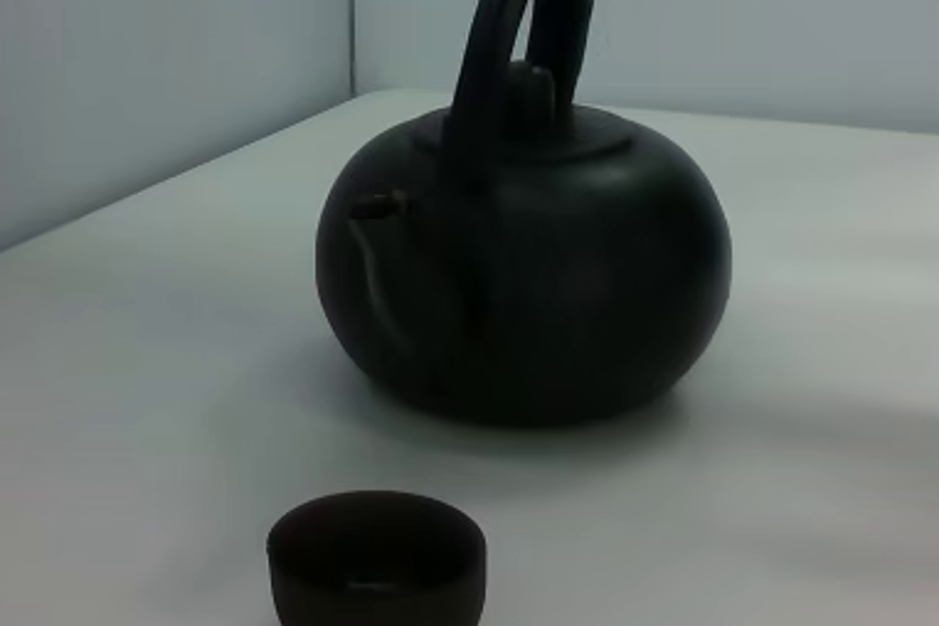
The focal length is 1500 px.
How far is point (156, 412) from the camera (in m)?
0.49
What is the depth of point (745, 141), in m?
0.81
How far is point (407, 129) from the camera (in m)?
0.50
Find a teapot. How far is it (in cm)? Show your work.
Location: (523, 247)
Edges: (424, 117), (715, 327)
Apparent size = sqrt((715 - 424)^2 + (327 - 117)^2) = 359 px
Real size ≈ 11.3 cm
Distance from the camera = focal length * real size / apparent size = 1500 * 11.3 / 359 = 47.2 cm
